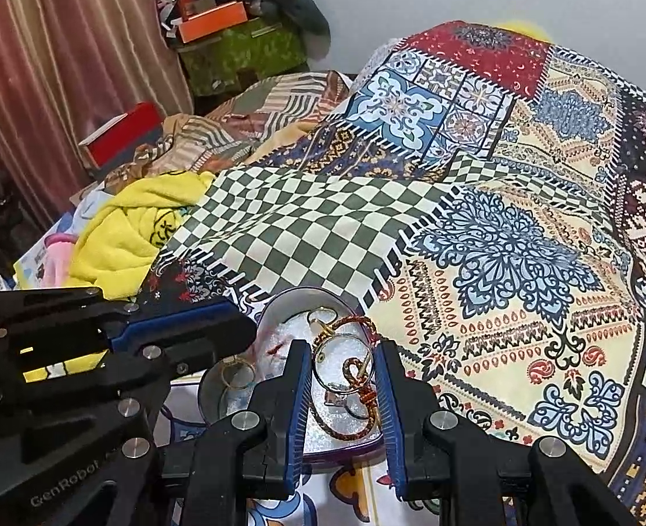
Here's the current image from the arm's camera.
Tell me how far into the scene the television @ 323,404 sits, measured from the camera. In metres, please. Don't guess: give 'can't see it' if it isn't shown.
can't see it
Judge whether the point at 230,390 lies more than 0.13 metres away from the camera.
yes
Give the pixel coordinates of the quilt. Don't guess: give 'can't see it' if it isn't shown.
523,251
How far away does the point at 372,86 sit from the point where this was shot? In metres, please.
0.470
